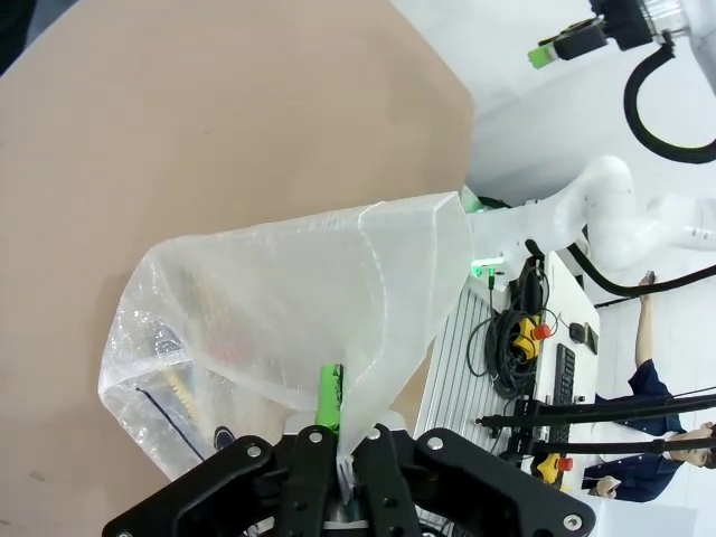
1. between pixel <300, 139> and pixel <151, 444> which is further from camera
1. pixel <151, 444>
2. pixel <300, 139>
2.
2. What's the range from the camera to pixel <123, 35>?
1. 30.1 cm
2. 18.7 cm
1.
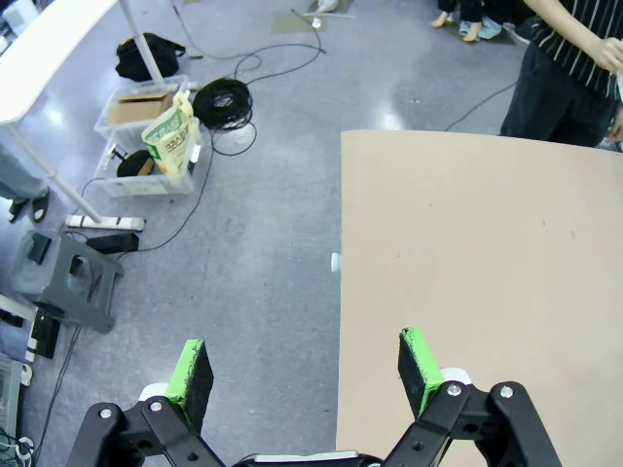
3. between pixel <371, 22> and the green packet located at <170, 141> which is further from camera
1. the green packet located at <170, 141>
2. pixel <371, 22>
2.
4. What's the range from the camera to pixel <443, 69>?
1. 106.7 cm
2. 315.5 cm
3. 183.5 cm
4. 542.4 cm
3.
